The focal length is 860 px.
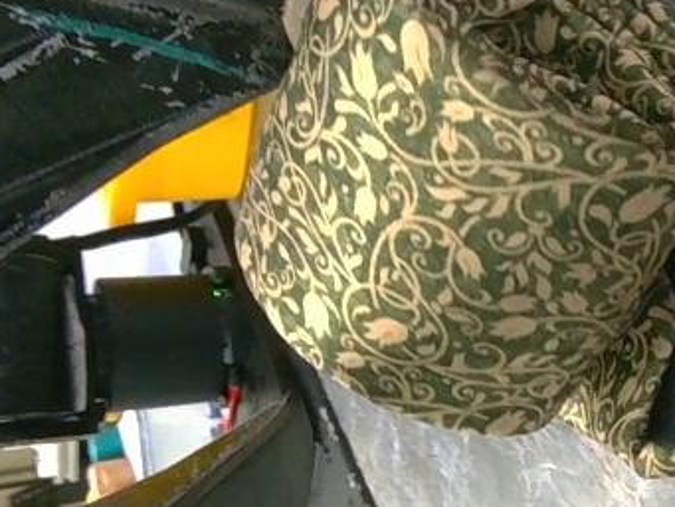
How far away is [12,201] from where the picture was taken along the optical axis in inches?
6.44

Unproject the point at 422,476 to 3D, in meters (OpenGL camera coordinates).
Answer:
(0.027, -0.070, -0.266)

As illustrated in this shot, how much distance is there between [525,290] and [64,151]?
0.09 m

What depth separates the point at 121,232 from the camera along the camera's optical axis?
43.4cm

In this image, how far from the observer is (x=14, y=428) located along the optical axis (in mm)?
373

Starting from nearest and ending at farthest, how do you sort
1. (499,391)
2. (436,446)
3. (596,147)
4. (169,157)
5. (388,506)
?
(596,147) → (499,391) → (436,446) → (388,506) → (169,157)

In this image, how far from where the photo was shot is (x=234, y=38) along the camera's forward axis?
15.3 cm

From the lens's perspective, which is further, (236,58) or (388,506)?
(388,506)

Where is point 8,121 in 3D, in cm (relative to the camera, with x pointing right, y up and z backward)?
(-5.2, 2.1, -15.7)

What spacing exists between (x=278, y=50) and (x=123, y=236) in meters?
0.29

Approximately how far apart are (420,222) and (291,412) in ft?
0.12

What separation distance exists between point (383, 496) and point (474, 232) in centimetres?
19.2

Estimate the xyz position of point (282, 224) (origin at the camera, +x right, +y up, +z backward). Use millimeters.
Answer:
(-8, 5, -149)

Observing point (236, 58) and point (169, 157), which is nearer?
point (236, 58)

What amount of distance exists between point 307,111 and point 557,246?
4.5 cm

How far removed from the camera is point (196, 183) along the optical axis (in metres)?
0.43

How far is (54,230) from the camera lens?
0.44m

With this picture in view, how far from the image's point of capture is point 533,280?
12.6 cm

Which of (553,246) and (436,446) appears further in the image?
(436,446)

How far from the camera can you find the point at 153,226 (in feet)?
1.47

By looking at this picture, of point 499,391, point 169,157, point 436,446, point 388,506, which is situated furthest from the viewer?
point 169,157

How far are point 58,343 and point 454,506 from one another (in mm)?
201

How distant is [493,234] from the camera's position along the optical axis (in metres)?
0.12
